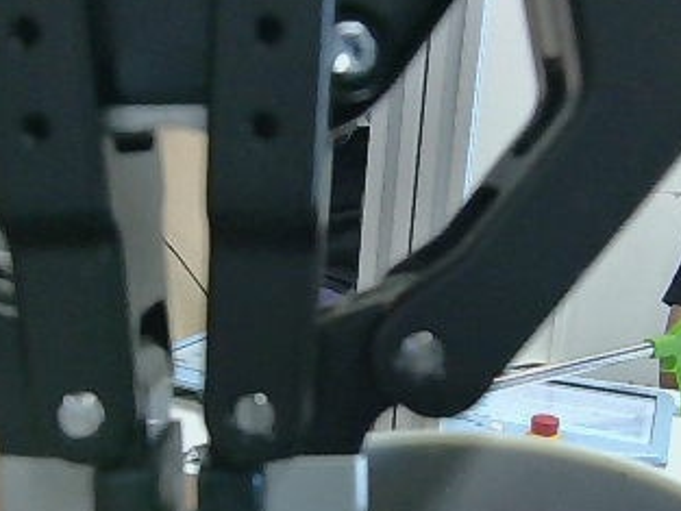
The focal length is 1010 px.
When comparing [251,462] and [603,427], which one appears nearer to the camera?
[251,462]

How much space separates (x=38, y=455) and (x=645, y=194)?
7.3cm

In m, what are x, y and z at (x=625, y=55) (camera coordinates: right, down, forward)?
(0.028, -0.020, 0.102)

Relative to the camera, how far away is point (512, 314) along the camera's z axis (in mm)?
108

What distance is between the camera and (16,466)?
0.115m

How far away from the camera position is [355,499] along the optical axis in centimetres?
11.2

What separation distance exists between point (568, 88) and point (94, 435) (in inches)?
2.46

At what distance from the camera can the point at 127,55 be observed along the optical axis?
0.328 feet

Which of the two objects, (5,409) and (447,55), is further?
(447,55)

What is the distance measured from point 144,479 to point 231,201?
0.115ft

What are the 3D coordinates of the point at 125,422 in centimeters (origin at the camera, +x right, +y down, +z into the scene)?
(-2.4, 1.8, 10.9)

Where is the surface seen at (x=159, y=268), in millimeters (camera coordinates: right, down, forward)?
(-21, 2, 120)

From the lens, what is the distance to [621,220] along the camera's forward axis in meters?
0.106

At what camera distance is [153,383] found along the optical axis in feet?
0.378

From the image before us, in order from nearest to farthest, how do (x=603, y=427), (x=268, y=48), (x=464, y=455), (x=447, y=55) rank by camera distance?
1. (x=268, y=48)
2. (x=464, y=455)
3. (x=447, y=55)
4. (x=603, y=427)

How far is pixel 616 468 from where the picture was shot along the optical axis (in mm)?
147

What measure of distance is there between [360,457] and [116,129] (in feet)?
0.145

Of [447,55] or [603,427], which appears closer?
[447,55]

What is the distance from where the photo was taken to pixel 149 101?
10.2 cm

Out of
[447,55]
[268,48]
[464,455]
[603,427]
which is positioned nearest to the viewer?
[268,48]

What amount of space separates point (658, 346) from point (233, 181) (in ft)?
3.768

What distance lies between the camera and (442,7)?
0.104 meters

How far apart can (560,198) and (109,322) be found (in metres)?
0.049
